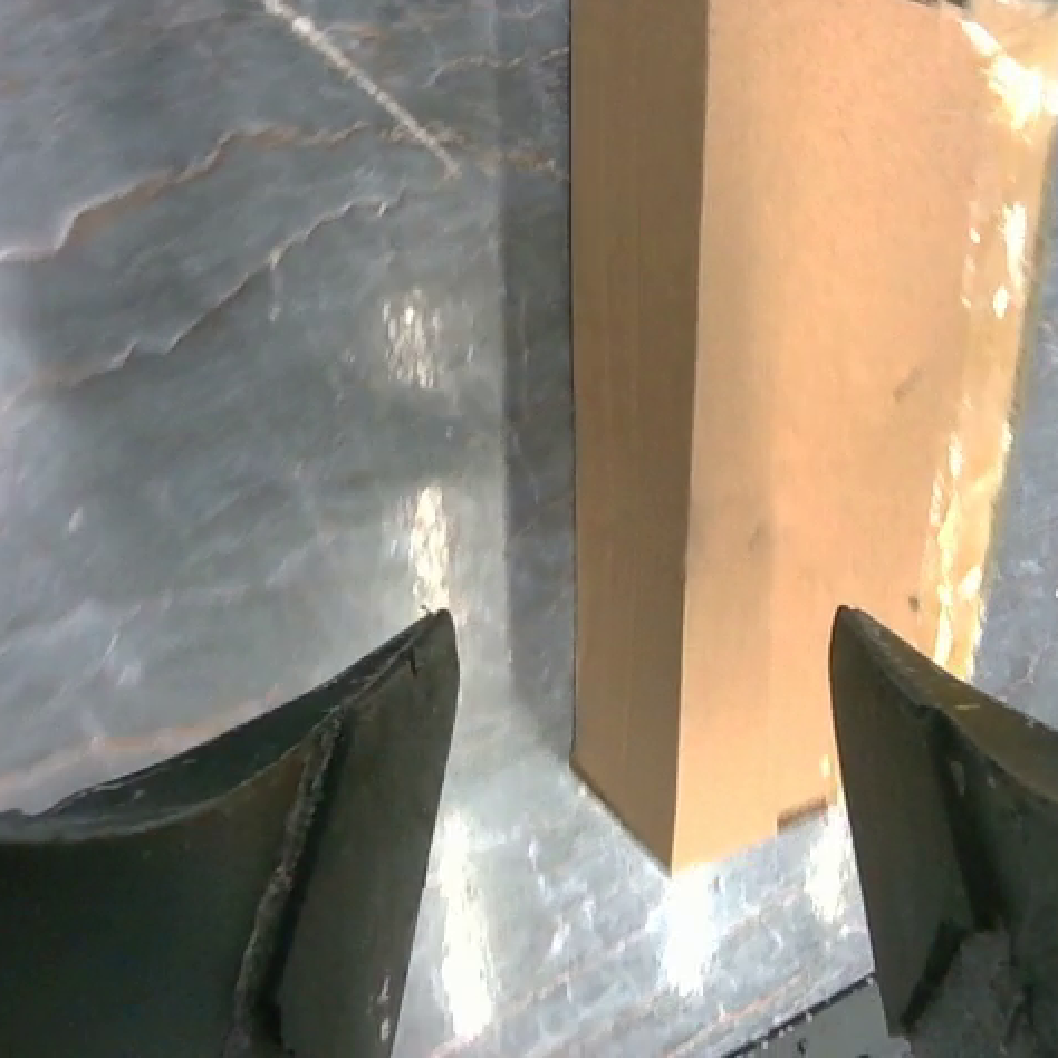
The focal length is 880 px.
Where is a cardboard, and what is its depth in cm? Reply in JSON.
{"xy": [786, 181], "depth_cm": 15.5}
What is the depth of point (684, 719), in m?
0.179
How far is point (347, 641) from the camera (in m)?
0.190
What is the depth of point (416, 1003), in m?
0.230
